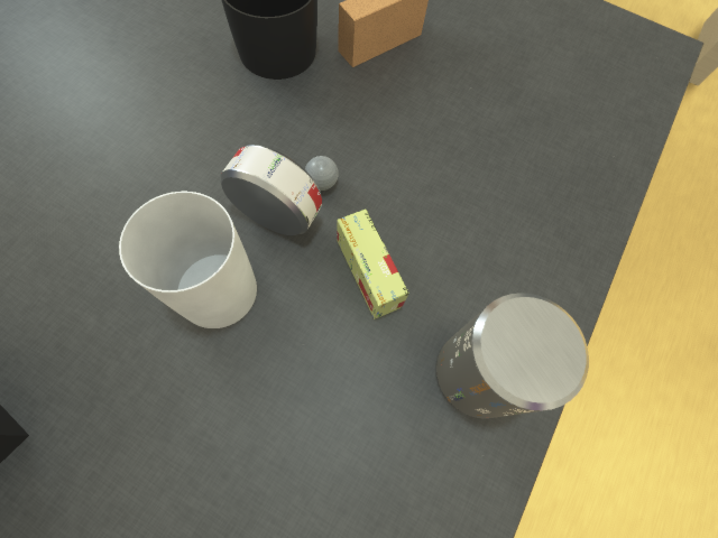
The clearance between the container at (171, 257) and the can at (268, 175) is 4cm.
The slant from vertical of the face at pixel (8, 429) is 0°.
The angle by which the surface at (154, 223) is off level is 90°.
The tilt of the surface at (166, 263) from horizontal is 88°.
